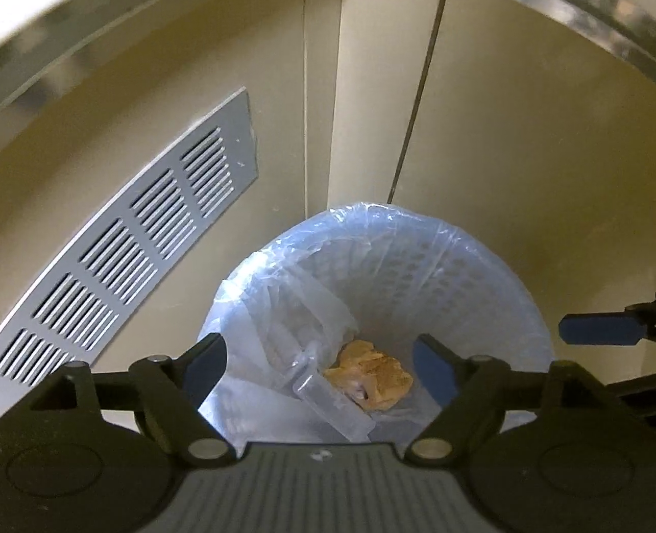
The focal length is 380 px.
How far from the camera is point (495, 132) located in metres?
0.233

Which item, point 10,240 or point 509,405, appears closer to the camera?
point 509,405

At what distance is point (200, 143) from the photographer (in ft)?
0.621

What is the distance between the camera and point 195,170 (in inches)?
7.82

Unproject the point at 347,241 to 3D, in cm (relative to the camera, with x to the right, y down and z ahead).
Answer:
(1.4, -1.8, 27.9)

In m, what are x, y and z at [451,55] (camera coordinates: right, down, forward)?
(0.081, -0.134, 0.207)

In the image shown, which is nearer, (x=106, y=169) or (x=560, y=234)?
(x=106, y=169)

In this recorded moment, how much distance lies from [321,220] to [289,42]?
12.5 centimetres

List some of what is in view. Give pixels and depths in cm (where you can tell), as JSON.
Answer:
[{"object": "clear plastic container", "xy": [325, 396]}, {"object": "trash bin", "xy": [479, 282], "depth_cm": 27.8}, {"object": "vent grille", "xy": [126, 271], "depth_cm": 19.0}, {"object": "crumpled orange wrapper", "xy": [371, 379], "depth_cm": 38.5}]

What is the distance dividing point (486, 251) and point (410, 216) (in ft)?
0.212

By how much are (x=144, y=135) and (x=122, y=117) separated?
1.8 centimetres

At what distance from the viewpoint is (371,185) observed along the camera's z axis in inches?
14.38

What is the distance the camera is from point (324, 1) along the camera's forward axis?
201 mm

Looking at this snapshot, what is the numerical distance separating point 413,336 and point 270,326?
0.157 m

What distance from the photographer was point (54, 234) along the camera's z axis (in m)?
0.131

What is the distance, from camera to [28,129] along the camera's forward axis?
0.095 meters

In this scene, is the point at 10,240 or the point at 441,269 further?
the point at 441,269

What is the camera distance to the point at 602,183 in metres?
0.201
